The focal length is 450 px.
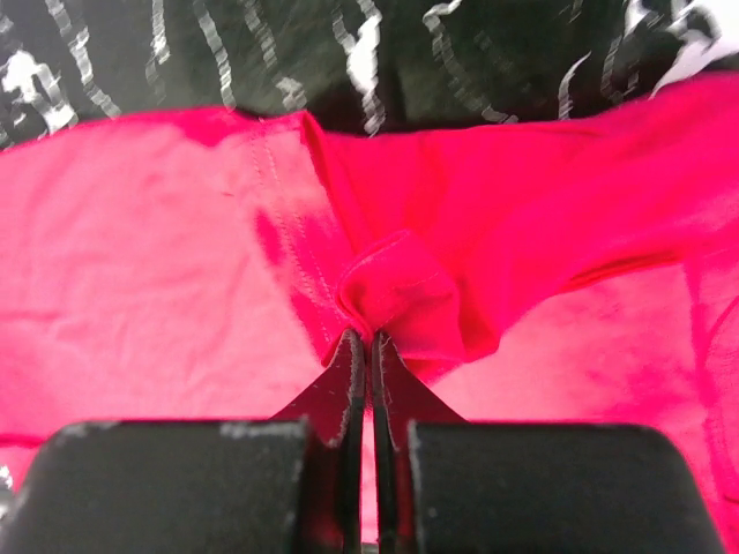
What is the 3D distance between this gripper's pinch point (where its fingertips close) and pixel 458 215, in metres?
0.08

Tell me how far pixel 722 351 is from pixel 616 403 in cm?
5.4

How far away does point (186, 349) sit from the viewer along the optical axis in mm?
304

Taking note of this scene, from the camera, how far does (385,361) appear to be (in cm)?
11.1

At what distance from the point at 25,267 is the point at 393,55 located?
291 mm

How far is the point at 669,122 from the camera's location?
0.17 meters

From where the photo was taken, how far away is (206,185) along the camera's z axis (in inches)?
9.34

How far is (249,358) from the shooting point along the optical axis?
11.48 inches

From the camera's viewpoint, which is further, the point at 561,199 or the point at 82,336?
the point at 82,336

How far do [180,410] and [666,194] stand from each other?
0.34 meters

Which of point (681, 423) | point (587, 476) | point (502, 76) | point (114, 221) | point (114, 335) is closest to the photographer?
point (587, 476)

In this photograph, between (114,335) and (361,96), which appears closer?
(361,96)

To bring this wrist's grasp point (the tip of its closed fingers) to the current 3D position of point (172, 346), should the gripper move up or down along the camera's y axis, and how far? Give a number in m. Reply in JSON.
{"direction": "down", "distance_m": 0.025}

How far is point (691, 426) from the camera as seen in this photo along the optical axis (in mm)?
226

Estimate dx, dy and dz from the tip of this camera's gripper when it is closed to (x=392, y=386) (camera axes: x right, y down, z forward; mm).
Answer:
(6, 3, -54)

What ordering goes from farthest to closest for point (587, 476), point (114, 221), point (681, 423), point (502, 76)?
point (114, 221)
point (681, 423)
point (502, 76)
point (587, 476)

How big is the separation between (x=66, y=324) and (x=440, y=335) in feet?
1.00

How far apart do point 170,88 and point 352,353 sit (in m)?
0.18

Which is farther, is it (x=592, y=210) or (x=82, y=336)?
(x=82, y=336)

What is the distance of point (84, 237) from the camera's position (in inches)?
11.06

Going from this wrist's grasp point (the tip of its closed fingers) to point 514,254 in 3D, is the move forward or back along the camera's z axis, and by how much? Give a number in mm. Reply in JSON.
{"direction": "forward", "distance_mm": 46}

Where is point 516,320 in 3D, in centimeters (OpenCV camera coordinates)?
(6.4, 1.7, 20.3)

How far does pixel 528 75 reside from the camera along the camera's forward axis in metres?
0.18

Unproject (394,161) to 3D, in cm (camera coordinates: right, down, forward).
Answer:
(0.9, -5.6, 20.8)

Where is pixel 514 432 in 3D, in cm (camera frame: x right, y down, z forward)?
(1.0, 1.1, 3.3)

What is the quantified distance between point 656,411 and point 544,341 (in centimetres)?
6.8

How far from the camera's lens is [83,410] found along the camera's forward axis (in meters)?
0.38
